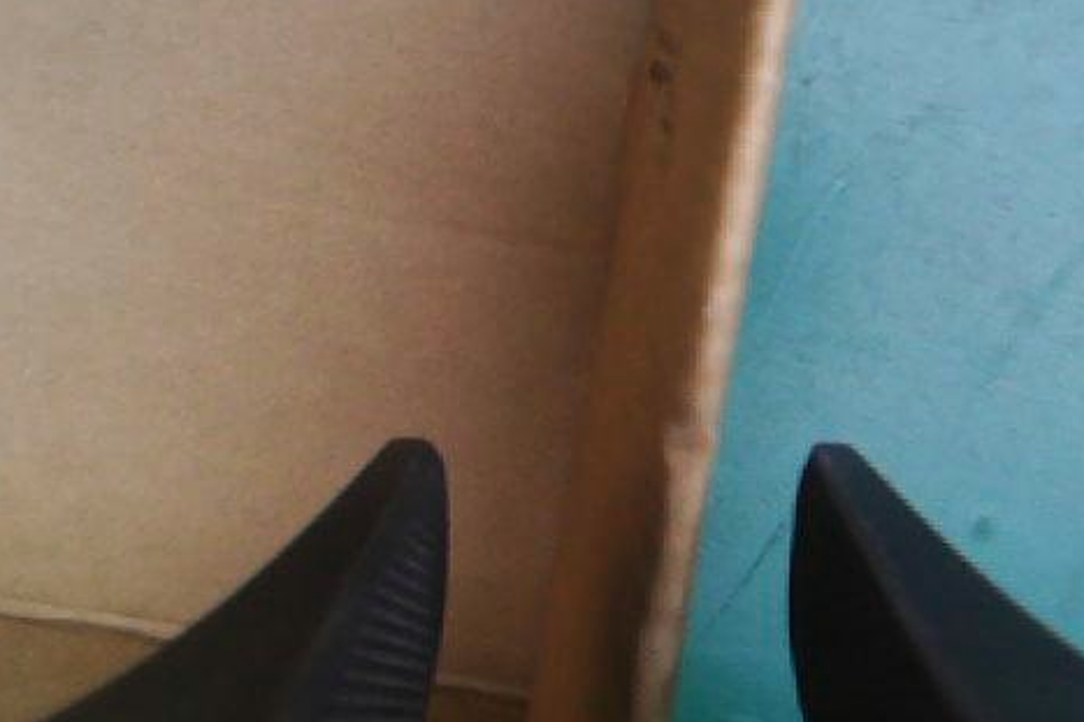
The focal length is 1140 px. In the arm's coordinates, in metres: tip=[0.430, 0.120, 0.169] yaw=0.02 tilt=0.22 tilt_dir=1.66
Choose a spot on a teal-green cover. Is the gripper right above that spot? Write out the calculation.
Teal-green cover: at (1054, 263)
Going straight down, the gripper lands at: (619, 362)
Gap right in the image ≈ 0.074 m
Gap up in the image ≈ 0.017 m
Image right, in the arm's axes = (cos(yaw), sin(yaw)) = (cos(0.02), sin(0.02)) = (1.000, 0.020)
Image up, in the arm's axes = (-sin(yaw), cos(yaw)) = (-0.020, 1.000)
Move = gap right × image right + gap up × image up = 0.074 × (1.000, 0.020) + 0.017 × (-0.020, 1.000) = (0.074, 0.018) m
Target = tip + move = (0.430, 0.120) + (0.074, 0.018) = (0.504, 0.138) m
Length of the move = √(0.074² + 0.018²) = 0.076 m
Lined up (within 0.02 m)? 0.076 ≥ 0.02, so no
